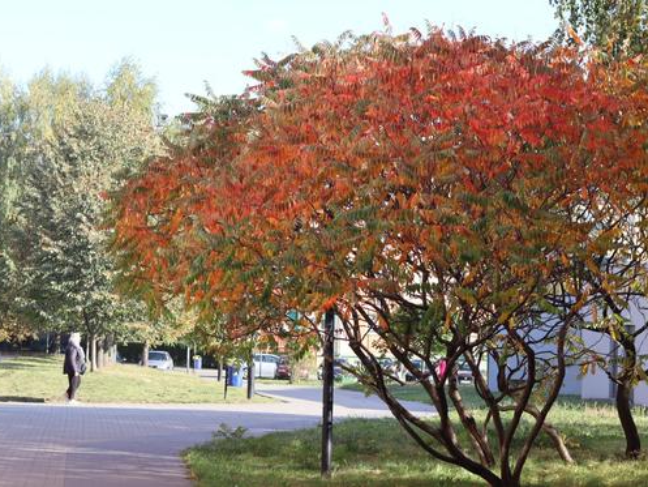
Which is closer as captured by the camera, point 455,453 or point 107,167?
point 455,453

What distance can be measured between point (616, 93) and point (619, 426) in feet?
36.9

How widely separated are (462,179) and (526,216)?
60 centimetres

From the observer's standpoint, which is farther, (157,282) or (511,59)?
(157,282)

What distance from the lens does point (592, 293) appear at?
11.7 metres

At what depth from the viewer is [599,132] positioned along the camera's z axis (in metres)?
11.0

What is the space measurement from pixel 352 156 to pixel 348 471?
6350 mm

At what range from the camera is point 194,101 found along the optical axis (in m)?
16.2

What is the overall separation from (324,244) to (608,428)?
467 inches

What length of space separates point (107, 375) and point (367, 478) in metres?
27.7

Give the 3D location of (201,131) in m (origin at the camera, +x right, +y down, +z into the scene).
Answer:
(-1.43, -1.31, 15.20)

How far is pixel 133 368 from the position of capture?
52.0 m

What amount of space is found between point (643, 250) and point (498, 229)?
113 inches

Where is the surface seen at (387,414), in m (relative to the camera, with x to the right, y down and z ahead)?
(1.51, 4.03, 30.75)

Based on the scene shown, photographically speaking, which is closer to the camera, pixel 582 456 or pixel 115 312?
pixel 582 456

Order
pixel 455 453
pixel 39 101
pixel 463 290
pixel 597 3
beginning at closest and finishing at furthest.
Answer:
1. pixel 463 290
2. pixel 455 453
3. pixel 597 3
4. pixel 39 101

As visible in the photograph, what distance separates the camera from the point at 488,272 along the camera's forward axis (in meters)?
11.0

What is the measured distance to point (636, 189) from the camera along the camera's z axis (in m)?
11.5

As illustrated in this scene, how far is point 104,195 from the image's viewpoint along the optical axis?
15668 mm

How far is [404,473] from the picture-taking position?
15.7 metres

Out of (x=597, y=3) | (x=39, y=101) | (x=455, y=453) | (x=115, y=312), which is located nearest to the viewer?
(x=455, y=453)

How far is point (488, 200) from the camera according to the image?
10374 mm

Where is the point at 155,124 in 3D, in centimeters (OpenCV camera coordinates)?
(-772, -544, 5967)
